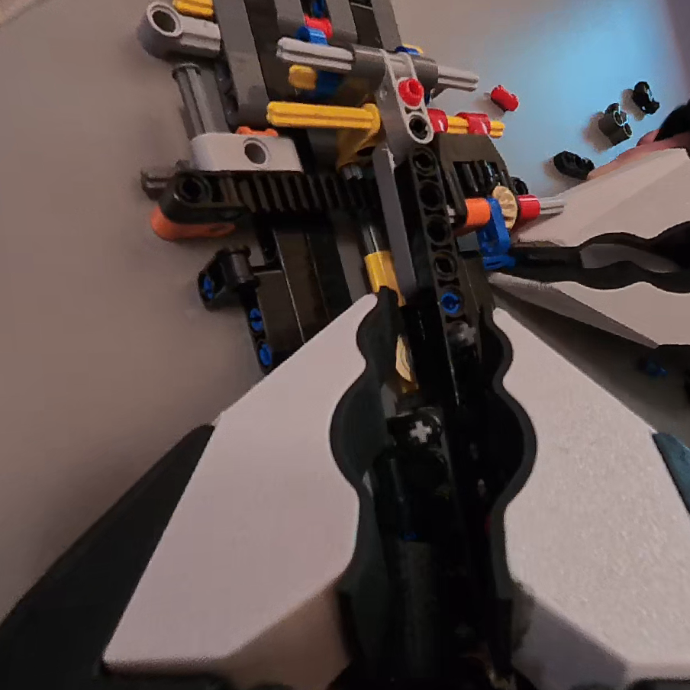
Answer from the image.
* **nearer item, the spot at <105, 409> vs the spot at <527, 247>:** The spot at <105, 409>
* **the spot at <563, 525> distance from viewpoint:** 7.3 centimetres
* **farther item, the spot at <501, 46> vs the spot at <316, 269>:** The spot at <501, 46>
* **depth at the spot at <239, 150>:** 13.4 centimetres
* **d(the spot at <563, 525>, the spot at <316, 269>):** 8.8 centimetres
